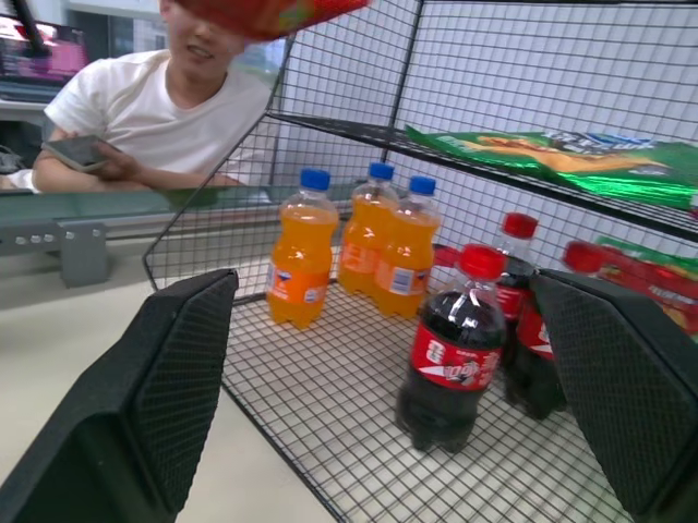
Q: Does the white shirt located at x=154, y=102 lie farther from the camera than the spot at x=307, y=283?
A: Yes.
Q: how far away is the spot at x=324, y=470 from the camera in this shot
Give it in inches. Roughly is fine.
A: 11 inches.
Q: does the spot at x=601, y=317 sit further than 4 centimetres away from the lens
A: Yes.
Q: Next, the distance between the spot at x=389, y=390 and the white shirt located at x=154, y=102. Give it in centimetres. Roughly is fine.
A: 81 centimetres.
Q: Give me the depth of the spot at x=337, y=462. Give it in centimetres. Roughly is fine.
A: 30 centimetres.
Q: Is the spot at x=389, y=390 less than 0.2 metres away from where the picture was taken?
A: No.
